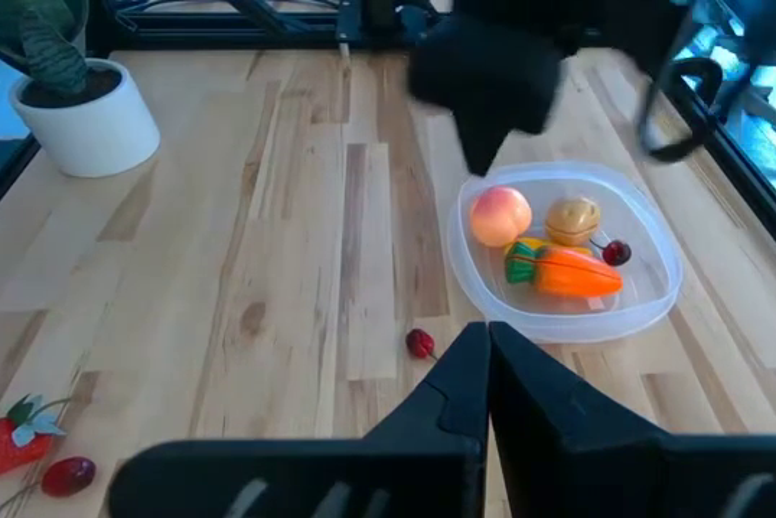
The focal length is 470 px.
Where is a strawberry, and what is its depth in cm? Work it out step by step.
Position in the image: (16, 440)
Edge pixels: (6, 414), (40, 457)
Apparent size = √((40 - 6)² + (457 - 414)²) = 55 px
Physical size ≈ 3.2 cm
Depth = focal length · physical size / apparent size = 470 · 3.2 / 55 = 27.3 cm
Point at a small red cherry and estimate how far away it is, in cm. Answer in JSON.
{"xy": [420, 345], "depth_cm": 33.6}
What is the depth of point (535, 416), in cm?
6.7
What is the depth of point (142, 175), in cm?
47.3
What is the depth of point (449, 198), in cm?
47.1
